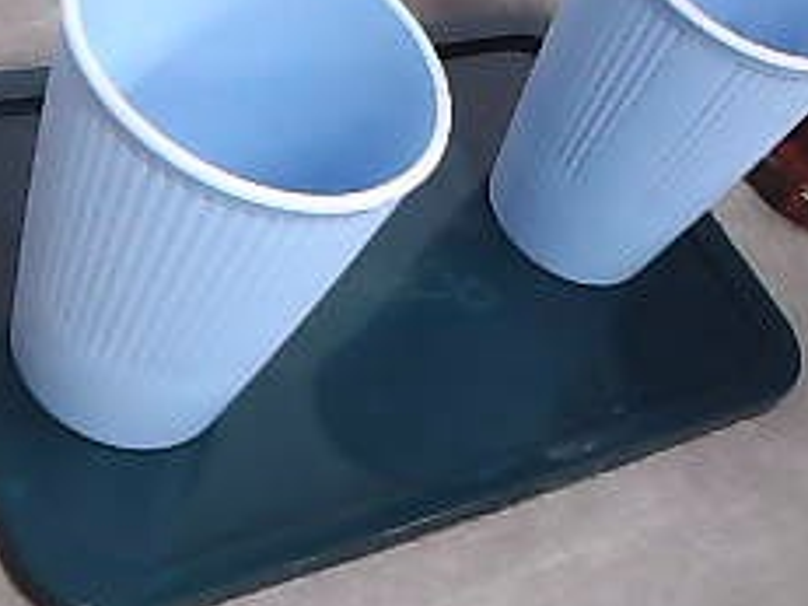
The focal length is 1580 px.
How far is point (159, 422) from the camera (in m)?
0.378
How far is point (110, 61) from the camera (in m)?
0.347
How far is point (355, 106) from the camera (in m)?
0.362
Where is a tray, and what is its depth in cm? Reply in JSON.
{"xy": [456, 380], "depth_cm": 44.6}
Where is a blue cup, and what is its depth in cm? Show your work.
Location: (659, 110)
Edges: (555, 24), (795, 123)
Size in pixels = √((795 - 555)² + (123 - 24)²) = 260 px
Actual size ≈ 7.0 cm
Distance from the camera = focal length × actual size / size in pixels = 1580 × 7.0 / 260 = 42.5 cm
